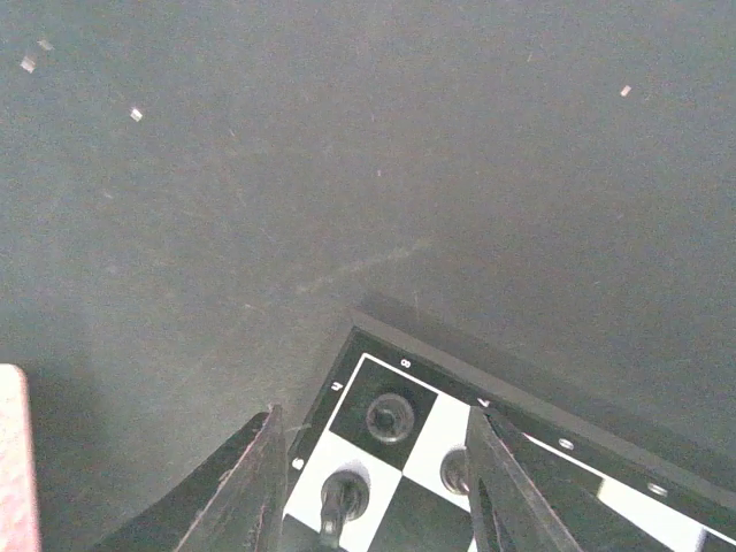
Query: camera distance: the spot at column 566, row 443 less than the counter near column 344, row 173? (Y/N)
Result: Y
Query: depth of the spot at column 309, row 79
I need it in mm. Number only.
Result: 234
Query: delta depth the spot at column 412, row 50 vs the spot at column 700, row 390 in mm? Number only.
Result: 60
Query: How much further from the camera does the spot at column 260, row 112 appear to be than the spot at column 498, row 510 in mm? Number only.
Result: 157
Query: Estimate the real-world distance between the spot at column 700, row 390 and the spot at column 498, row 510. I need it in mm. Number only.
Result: 143
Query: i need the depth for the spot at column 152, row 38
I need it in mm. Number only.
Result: 257
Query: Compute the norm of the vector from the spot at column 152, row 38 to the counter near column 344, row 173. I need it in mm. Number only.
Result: 149
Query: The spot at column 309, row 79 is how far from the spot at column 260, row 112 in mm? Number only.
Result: 31
